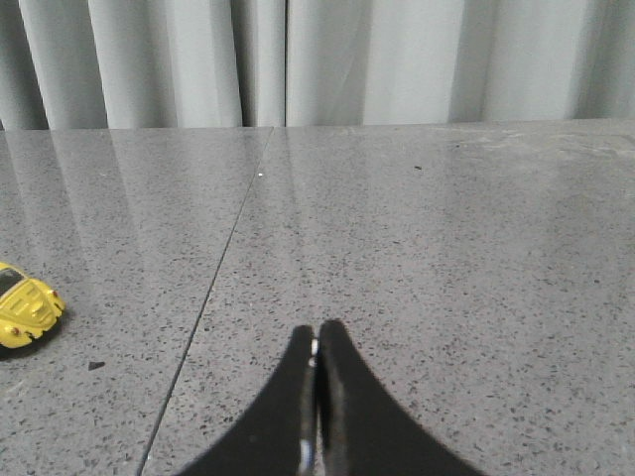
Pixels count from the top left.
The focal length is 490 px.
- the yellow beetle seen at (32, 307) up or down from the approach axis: down
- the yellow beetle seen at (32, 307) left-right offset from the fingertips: 14.9 cm to the left
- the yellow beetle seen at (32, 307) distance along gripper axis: 12.4 cm
